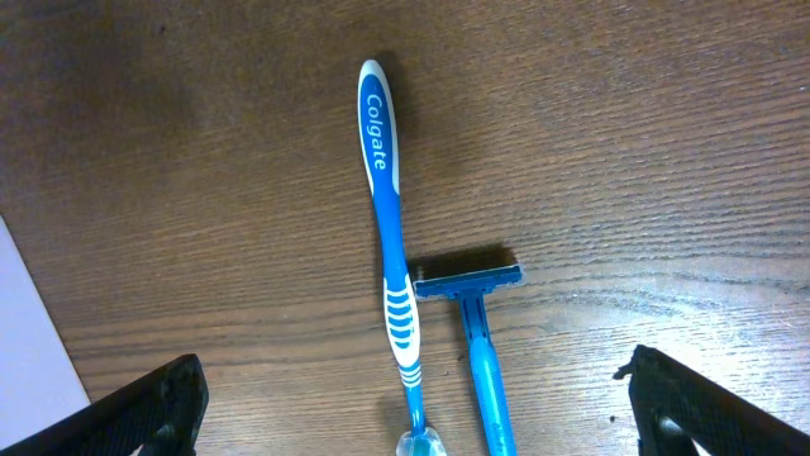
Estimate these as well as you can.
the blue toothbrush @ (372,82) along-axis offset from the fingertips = 3 inches
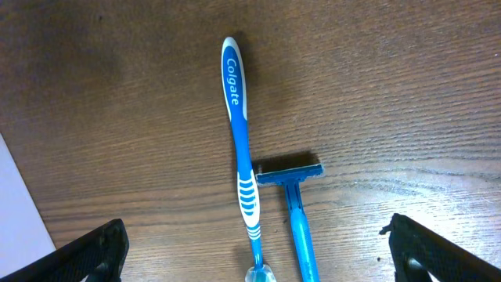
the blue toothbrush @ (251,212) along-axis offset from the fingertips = 2 inches
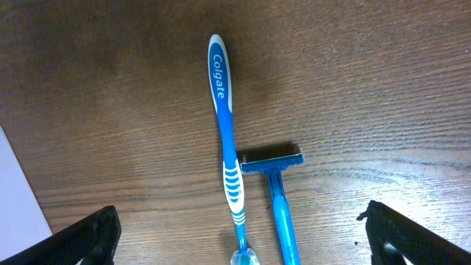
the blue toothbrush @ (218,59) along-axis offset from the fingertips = 3 inches
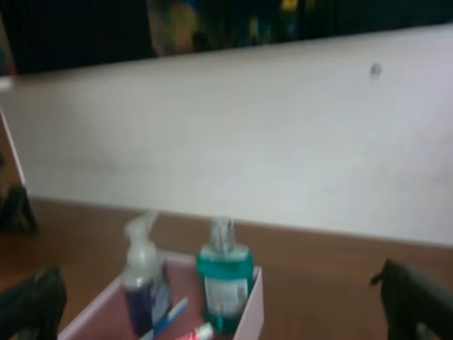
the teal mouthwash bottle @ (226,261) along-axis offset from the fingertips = 9 inches
